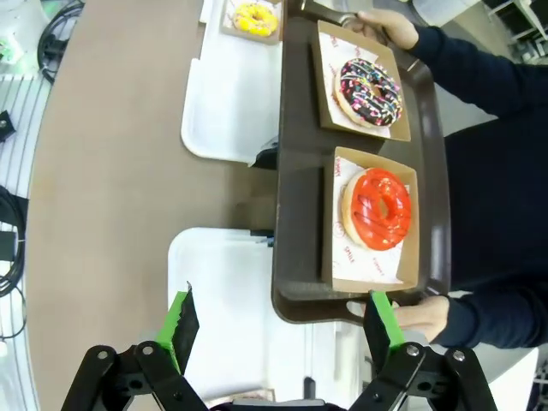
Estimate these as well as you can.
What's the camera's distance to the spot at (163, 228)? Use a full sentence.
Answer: In camera coordinates, the spot at (163, 228) has a depth of 461 mm.
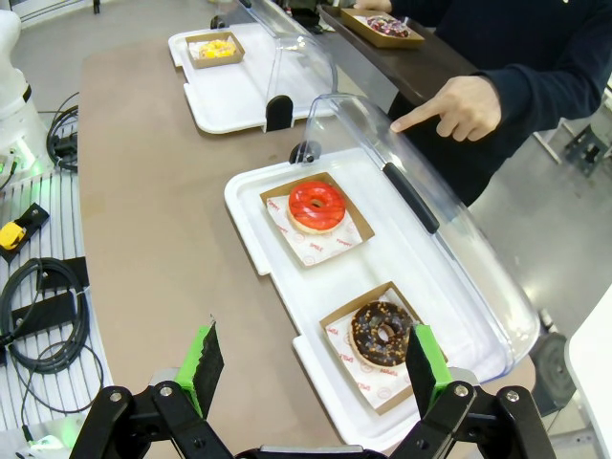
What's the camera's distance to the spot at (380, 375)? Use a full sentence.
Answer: In camera coordinates, the spot at (380, 375) has a depth of 415 mm.
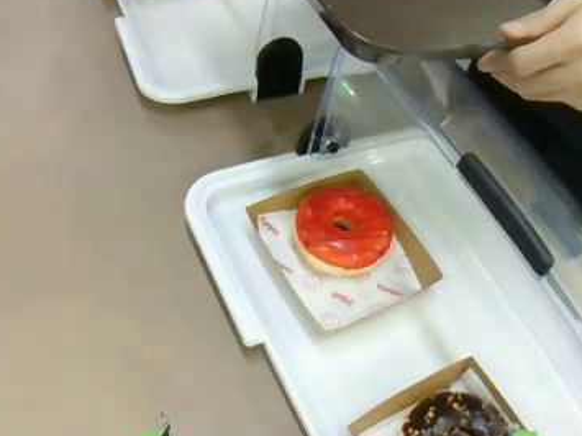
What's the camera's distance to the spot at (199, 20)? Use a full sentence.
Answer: In camera coordinates, the spot at (199, 20) has a depth of 758 mm.
